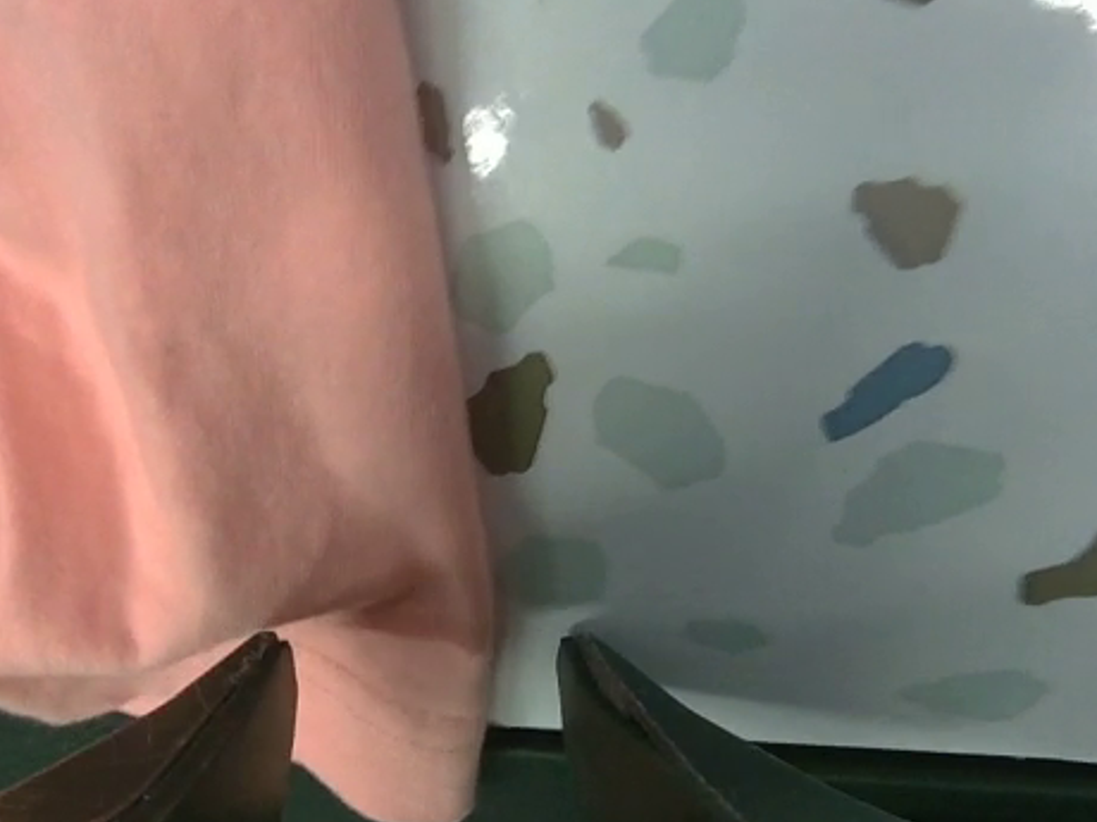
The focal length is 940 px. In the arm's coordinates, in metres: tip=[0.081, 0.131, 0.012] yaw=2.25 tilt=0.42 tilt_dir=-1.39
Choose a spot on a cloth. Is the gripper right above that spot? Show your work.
Cloth: pixel (58, 387)
Going straight down, the gripper lands at: (425, 651)
Gap right in the picture ≈ -0.057 m
Gap up in the picture ≈ 0.038 m
Picture right, in the arm's axes = (cos(yaw), sin(yaw)) = (cos(2.25), sin(2.25)) = (-0.628, 0.778)
Picture up, in the arm's axes = (-sin(yaw), cos(yaw)) = (-0.778, -0.628)
Move = gap right × picture right + gap up × picture up = -0.057 × (-0.628, 0.778) + 0.038 × (-0.778, -0.628) = (0.006, -0.068) m
Target = tip + move = (0.081, 0.131) + (0.006, -0.068) = (0.087, 0.063) m
Distance to move = √(0.006² + (-0.068)²) = 0.068 m
Lined up (within 0.02 m)? 0.068 ≥ 0.02, so no
